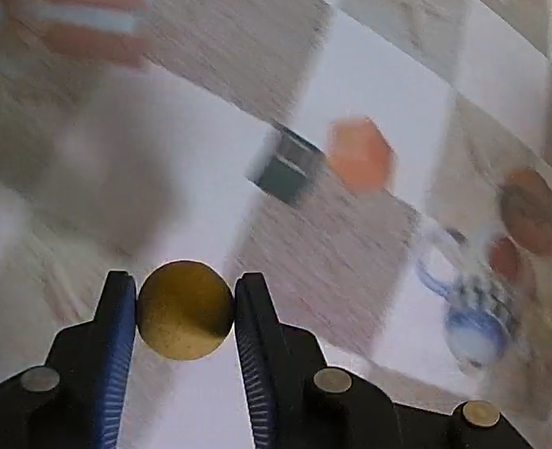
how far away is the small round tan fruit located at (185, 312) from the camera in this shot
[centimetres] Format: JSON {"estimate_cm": 11.7}
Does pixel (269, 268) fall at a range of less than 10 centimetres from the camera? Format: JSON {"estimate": false}
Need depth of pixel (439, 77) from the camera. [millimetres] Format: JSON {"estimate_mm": 209}
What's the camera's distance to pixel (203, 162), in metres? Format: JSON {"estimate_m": 0.164}
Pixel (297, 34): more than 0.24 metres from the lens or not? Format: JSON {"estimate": false}
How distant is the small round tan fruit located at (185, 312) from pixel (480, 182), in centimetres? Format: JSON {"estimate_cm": 15.3}
